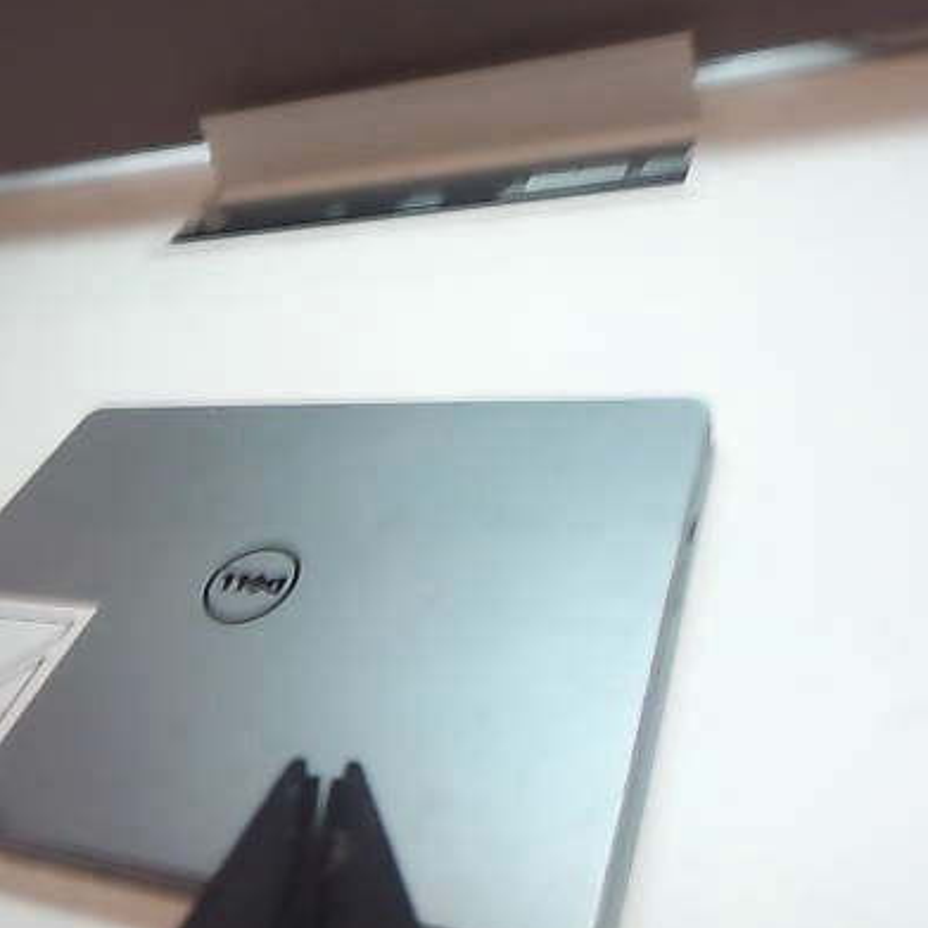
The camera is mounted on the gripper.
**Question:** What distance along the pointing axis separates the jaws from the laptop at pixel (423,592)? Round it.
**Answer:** roughly 23 cm

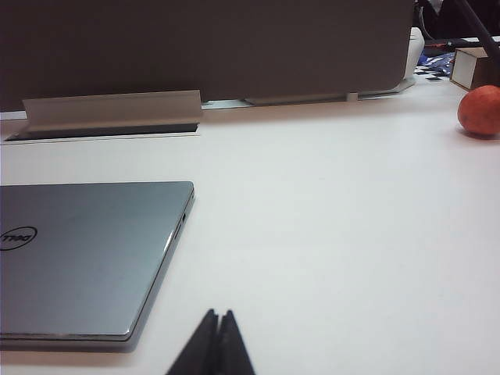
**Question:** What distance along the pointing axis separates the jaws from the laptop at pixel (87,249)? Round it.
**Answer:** roughly 19 cm

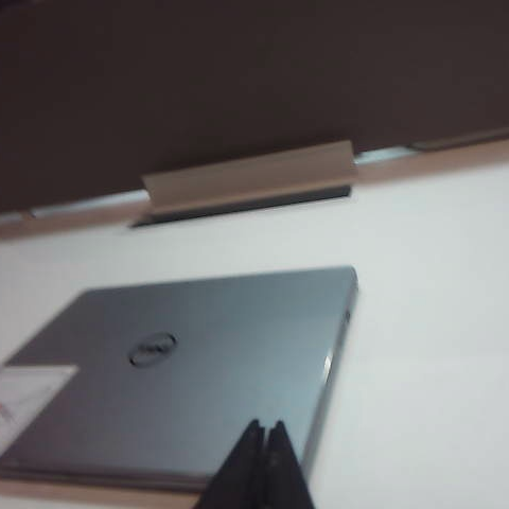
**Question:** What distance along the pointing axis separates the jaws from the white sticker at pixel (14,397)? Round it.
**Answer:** roughly 21 cm

